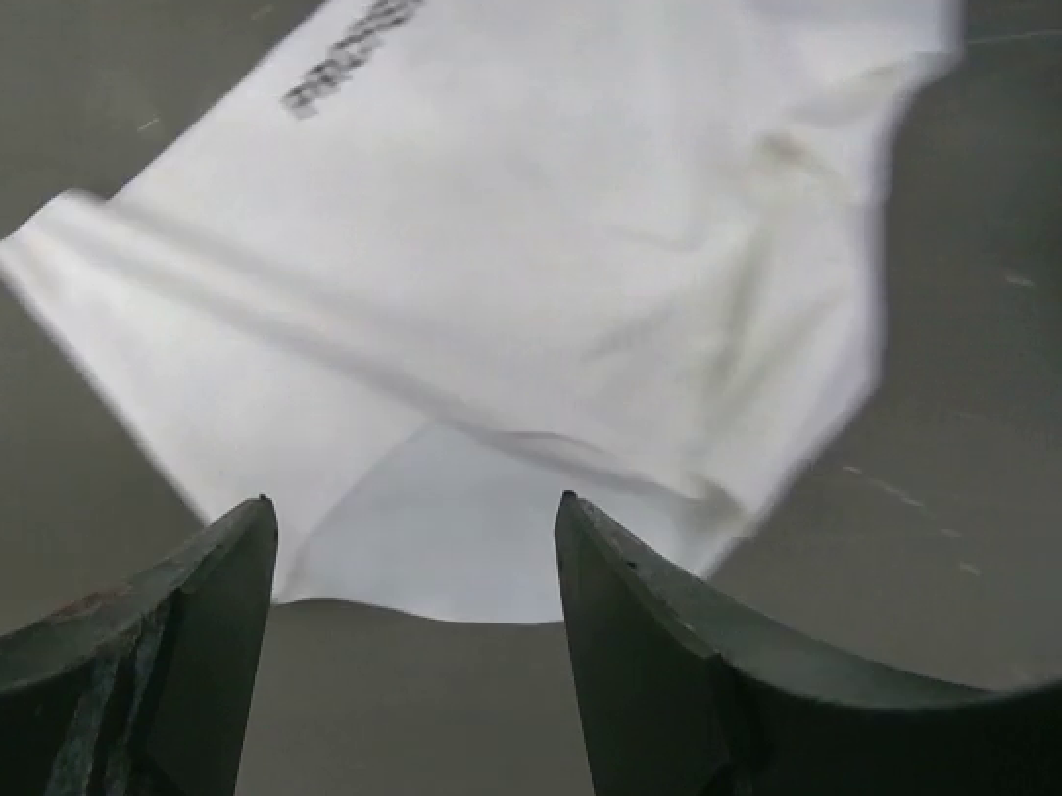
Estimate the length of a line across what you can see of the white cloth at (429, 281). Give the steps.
Real size ≈ 25.0 cm
Endpoints: (8, 281), (876, 281)
Size in the image = 876 − 8 = 868 px
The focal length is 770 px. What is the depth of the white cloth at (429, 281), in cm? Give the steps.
Distance = focal length × real size ÷ size in the image = 770 × 25.0 ÷ 868 = 22.2 cm
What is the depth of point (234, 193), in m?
0.202
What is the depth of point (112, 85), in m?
0.193
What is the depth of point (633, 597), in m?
0.097
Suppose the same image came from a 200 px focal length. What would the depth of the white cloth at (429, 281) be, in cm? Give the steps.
Distance = focal length × real size ÷ size in the image = 200 × 25.0 ÷ 868 = 5.8 cm
